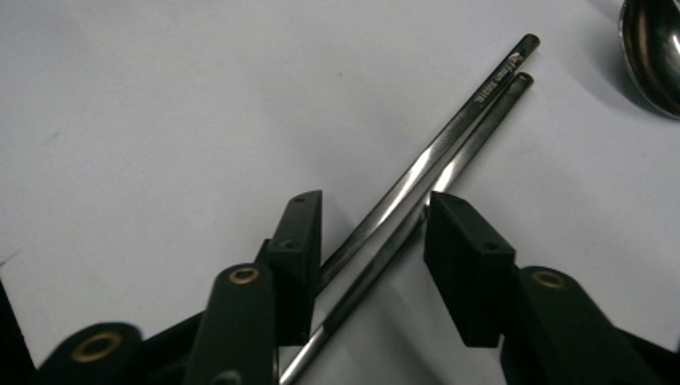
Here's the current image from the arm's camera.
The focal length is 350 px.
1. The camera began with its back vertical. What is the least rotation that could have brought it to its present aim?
69°
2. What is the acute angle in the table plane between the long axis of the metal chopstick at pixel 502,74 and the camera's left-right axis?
49°
